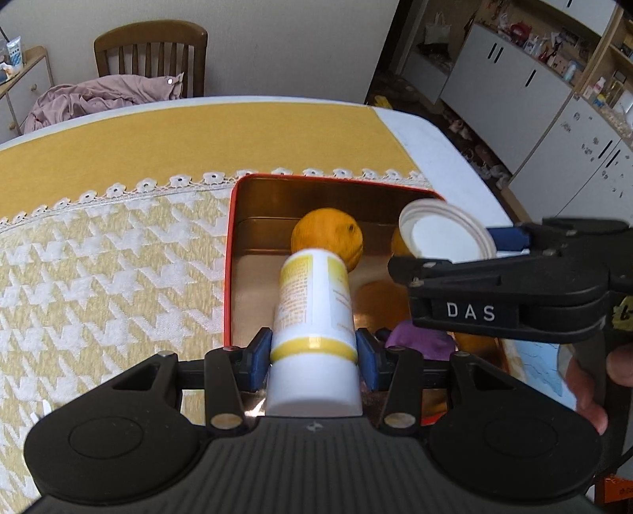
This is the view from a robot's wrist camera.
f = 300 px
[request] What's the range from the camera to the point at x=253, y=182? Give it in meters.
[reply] 0.215 meters.
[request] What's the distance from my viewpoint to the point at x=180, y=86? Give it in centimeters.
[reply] 61.9 centimeters.
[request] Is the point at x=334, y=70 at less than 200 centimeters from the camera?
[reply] Yes.
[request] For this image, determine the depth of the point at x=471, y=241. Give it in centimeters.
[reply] 18.5 centimeters.
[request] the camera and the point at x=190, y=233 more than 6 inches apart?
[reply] Yes.
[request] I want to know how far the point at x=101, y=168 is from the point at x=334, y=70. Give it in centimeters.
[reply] 106.0 centimeters.
